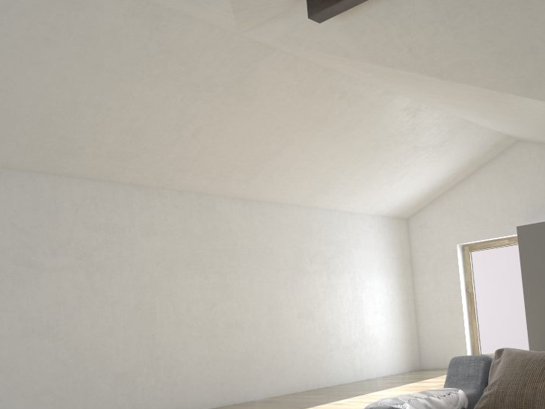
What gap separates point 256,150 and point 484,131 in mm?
3800

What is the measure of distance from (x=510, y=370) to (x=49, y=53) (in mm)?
4835

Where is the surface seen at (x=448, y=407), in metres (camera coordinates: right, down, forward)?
(0.72, 0.83, 2.58)

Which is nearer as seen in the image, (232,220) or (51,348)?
(51,348)

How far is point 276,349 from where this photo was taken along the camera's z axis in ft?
30.4

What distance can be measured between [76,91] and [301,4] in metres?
2.23

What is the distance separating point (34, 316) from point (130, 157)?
1988mm

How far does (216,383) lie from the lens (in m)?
8.42

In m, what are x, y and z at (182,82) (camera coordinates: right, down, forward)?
(-0.87, -1.18, 6.86)

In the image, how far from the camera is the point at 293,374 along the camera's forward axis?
9.38 m

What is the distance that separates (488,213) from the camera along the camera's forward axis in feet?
35.9

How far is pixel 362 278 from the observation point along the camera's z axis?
35.8 ft

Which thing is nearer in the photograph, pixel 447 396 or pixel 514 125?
pixel 447 396

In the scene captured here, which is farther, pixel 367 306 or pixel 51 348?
pixel 367 306

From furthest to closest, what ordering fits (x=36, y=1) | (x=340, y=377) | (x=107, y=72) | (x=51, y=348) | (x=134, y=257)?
1. (x=340, y=377)
2. (x=134, y=257)
3. (x=51, y=348)
4. (x=107, y=72)
5. (x=36, y=1)

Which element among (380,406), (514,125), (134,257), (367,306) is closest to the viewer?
(380,406)

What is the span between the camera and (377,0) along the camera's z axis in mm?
5722

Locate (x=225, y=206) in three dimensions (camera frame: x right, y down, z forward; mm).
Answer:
(-624, 40, 9112)

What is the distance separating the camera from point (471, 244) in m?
11.3

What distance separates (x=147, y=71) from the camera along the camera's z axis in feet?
21.6

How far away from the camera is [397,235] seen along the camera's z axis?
1181 centimetres

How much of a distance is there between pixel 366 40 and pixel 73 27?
249 cm

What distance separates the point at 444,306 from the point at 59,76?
7635 millimetres
